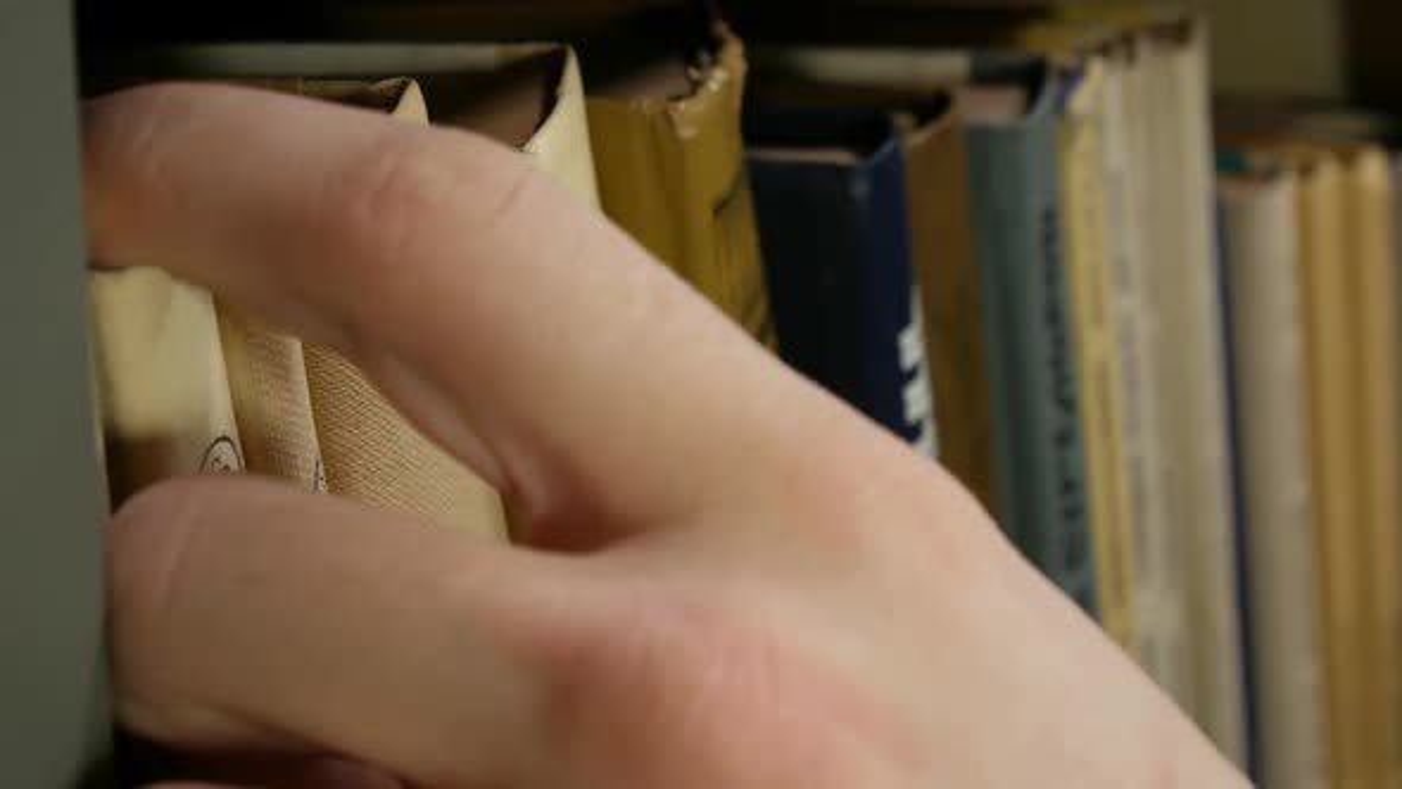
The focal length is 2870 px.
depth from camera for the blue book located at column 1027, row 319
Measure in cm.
It's roughly 61 cm from the lens.
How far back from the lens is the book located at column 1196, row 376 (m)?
It's about 0.69 m away.
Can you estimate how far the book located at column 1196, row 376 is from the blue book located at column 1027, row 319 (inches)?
Best guess: 4 in.
